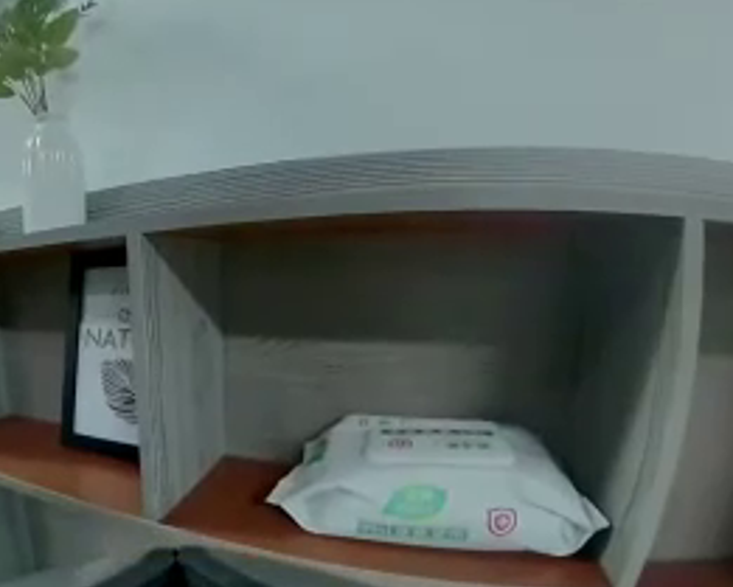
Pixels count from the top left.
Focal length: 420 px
What's the 3D distance the wipes pack located at column 436, row 490 to the spot at column 12, row 212? Report lengths in cm. Leave out the unit.

50.7

I need the actual distance from the spot at column 85, row 130 to the spot at column 265, row 7, not the on-screen one. Report lengths in cm. Leave out the unit.

22.0

Estimate the distance that separates the spot at column 237, row 363 and the spot at column 546, row 130. Report lengths in cm. Leave out the unit.

31.7

What's the camera's distance to the spot at column 546, row 130? Report lengths in cm. Leave out the unit.

34.5

What is the direct line distance between the spot at column 383, row 369 and the spot at column 119, row 551? Report lengths in cm. Leave out the unit.

38.4

